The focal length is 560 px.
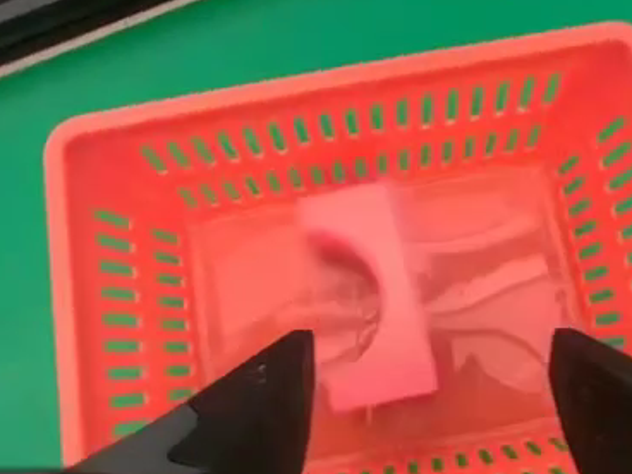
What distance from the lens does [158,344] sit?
0.560 ft

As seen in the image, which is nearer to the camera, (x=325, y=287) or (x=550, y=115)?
(x=550, y=115)

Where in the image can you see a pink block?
(375,301)

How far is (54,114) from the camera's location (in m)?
0.218

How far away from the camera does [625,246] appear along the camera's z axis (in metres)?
0.145

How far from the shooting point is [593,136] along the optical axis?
0.508 ft

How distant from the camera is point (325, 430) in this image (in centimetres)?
17.5

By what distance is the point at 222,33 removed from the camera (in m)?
0.215

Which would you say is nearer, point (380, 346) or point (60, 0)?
point (380, 346)

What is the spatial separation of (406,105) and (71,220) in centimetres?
9.2

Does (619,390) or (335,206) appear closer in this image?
(619,390)

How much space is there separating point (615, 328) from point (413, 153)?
0.081 meters

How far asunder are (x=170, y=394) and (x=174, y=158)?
7.0cm

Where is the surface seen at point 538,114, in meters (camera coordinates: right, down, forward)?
(0.066, -0.036, 0.160)

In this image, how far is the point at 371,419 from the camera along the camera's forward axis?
17.4 cm

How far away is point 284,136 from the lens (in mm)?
156

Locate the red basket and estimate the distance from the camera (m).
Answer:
(102, 277), 0.154 m

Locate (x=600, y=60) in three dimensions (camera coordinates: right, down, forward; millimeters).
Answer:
(73, -46, 138)

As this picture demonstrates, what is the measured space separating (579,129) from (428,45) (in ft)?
0.222
